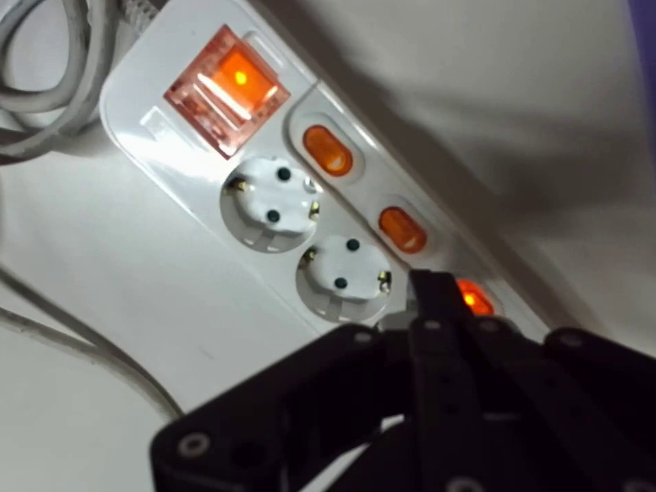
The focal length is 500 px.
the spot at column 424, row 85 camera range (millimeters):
211
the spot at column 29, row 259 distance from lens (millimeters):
263
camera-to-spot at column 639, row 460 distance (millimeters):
74
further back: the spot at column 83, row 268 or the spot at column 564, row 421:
spot at column 83, row 268
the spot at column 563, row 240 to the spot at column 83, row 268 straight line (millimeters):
237
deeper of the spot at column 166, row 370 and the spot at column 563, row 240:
spot at column 166, row 370
